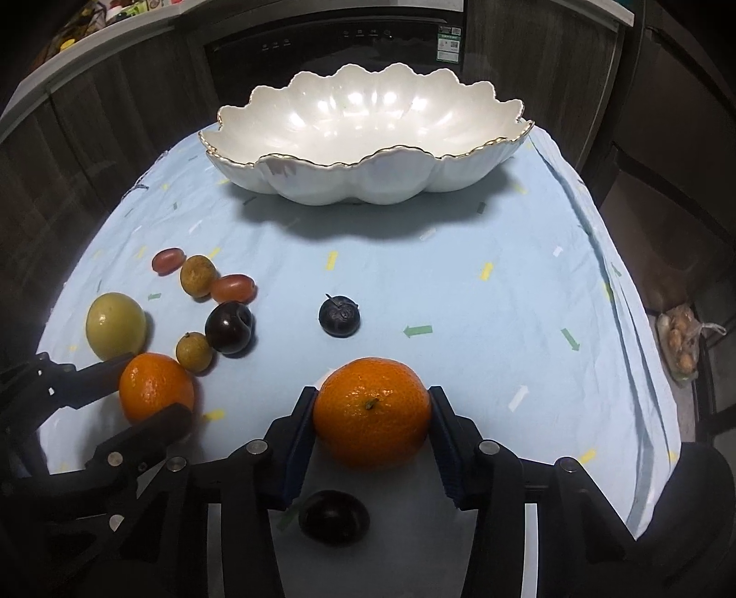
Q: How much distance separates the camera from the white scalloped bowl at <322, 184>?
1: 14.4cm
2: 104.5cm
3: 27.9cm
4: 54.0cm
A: 1
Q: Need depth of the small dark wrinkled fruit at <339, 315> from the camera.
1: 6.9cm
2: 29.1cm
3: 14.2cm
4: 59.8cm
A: 3
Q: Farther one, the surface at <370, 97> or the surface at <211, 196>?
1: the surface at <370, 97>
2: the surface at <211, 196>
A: 1
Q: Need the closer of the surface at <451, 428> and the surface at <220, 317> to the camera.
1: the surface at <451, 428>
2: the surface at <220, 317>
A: 1
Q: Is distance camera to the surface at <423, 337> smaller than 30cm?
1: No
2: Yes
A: 2
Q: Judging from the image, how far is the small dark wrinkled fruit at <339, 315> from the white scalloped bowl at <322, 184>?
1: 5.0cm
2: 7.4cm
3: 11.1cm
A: 2
